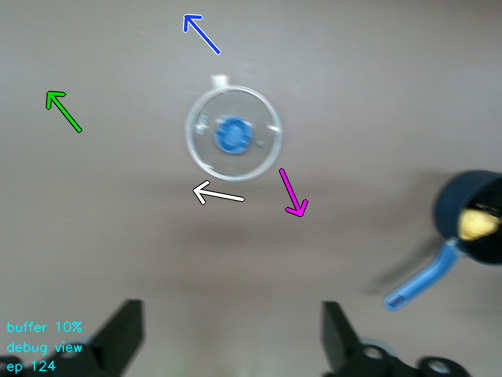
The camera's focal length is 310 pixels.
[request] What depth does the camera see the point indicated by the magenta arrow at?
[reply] around 602 mm
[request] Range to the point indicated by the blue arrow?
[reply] around 514 mm
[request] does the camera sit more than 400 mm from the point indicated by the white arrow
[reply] yes
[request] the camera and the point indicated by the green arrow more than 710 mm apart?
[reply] no
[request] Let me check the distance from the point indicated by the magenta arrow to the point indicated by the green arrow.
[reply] around 510 mm
